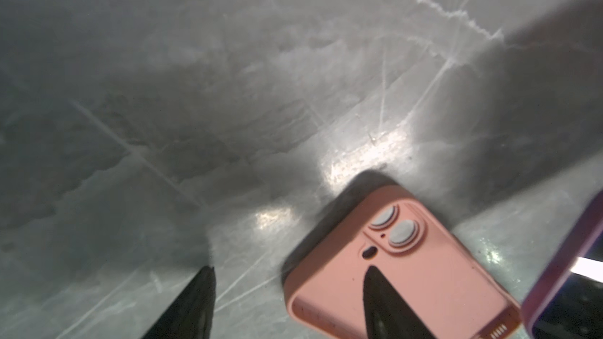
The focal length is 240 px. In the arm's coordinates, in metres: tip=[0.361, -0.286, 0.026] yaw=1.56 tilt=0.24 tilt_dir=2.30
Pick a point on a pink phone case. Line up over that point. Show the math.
Pink phone case: at (408, 261)
Where the gripper would land: (283, 254)
Error right in the image ≈ 0.065 m
Error up in the image ≈ -0.015 m
Image right, in the arm's axes = (cos(yaw), sin(yaw)) = (cos(1.56), sin(1.56)) = (0.011, 1.000)
Image up, in the arm's axes = (-sin(yaw), cos(yaw)) = (-1.000, 0.011)
Move = error right × image right + error up × image up = 0.065 × (0.011, 1.000) + (-0.015) × (-1.000, 0.011) = (0.016, 0.065) m
New position = tip + move = (0.361, -0.286) + (0.016, 0.065) = (0.377, -0.221) m
Length of the move = √(0.016² + 0.065²) = 0.067 m
Lined up to begin with (within 0.02 m)? 0.067 ≥ 0.02, so no
